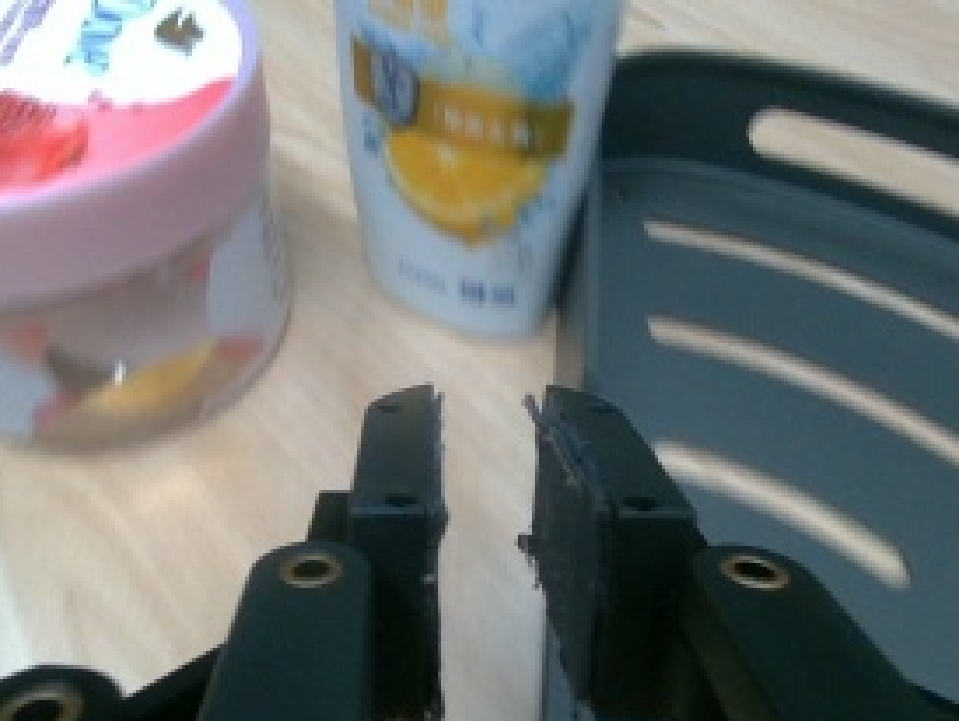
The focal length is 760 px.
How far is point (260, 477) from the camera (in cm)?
17.3
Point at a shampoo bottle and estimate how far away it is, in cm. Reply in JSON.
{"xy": [477, 141], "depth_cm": 15.3}
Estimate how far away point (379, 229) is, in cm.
18.7
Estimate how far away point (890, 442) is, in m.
0.18
